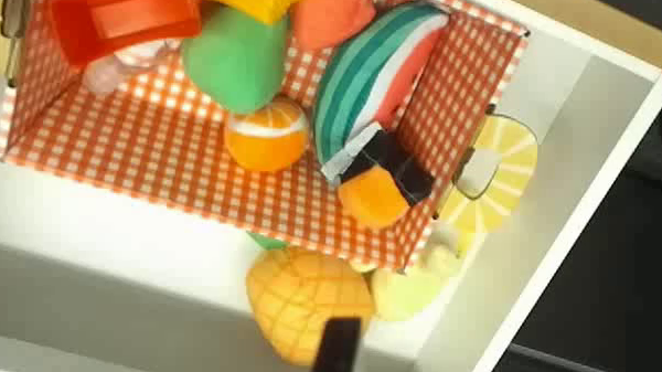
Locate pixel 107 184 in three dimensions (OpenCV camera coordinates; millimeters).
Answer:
(-129, 0, 492)

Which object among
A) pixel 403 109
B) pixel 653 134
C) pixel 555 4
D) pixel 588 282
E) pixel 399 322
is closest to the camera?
pixel 555 4

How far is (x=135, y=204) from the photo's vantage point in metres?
0.612

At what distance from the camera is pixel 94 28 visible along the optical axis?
47.2 cm

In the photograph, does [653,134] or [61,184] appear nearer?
[61,184]

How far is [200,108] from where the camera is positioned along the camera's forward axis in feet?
1.880

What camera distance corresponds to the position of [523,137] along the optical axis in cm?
47.8

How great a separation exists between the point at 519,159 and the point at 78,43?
0.258 metres

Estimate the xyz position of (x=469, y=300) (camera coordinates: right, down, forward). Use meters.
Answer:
(0.109, 0.090, 0.621)

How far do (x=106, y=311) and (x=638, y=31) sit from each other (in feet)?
1.479

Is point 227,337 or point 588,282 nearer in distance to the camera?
point 227,337

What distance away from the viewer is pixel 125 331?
66.4cm

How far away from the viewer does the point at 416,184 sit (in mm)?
508

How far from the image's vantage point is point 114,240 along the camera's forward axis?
0.626 metres

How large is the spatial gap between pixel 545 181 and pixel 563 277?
33.1cm

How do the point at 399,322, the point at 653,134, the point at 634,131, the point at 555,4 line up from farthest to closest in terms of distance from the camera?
the point at 653,134 > the point at 399,322 > the point at 634,131 > the point at 555,4

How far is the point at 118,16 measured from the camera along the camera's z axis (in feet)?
1.547

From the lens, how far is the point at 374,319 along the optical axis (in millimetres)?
663

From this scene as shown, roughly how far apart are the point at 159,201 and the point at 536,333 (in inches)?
15.62

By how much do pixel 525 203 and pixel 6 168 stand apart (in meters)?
0.370

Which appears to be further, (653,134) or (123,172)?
(653,134)

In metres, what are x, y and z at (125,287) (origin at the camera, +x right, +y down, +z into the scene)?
(-0.159, 0.080, 0.647)

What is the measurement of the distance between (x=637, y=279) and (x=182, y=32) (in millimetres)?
673
